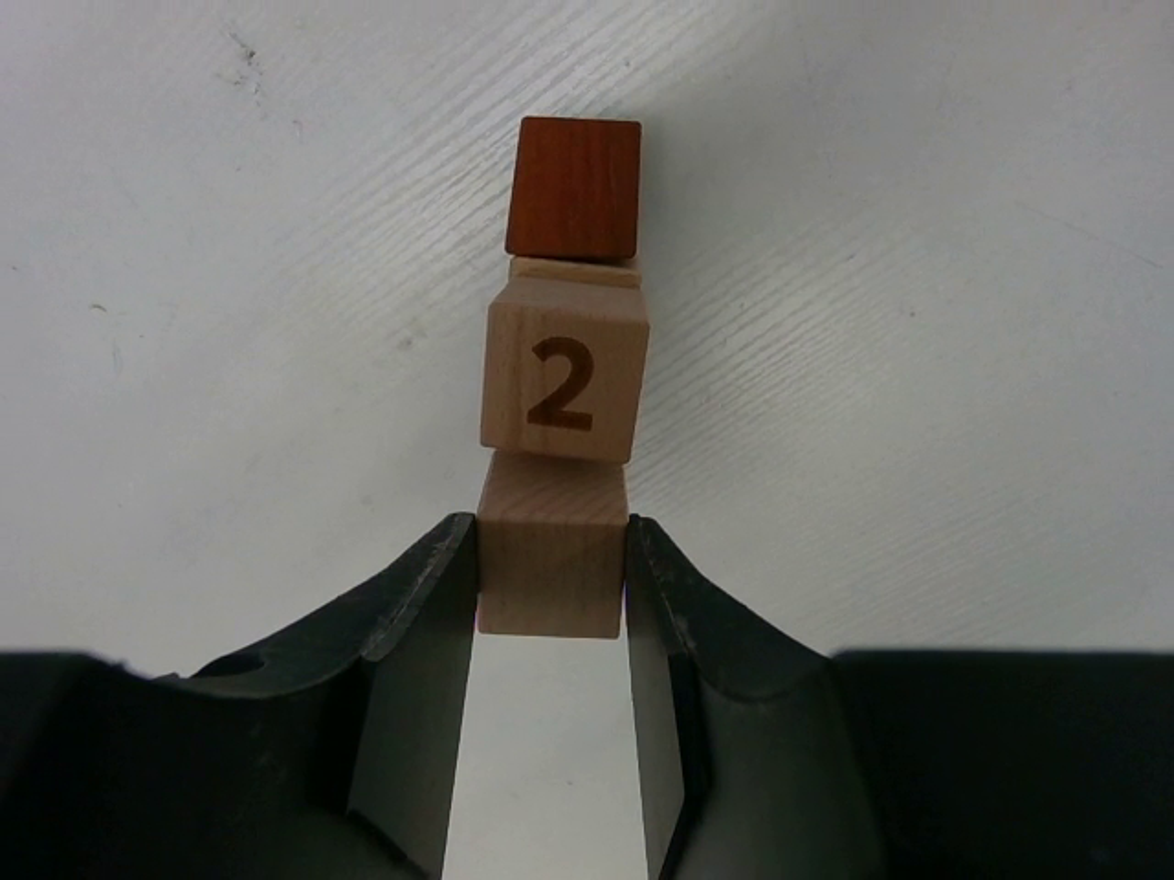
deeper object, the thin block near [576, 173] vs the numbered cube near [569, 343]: thin block
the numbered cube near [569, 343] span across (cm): 3
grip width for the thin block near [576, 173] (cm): 3
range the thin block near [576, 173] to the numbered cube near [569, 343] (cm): 6
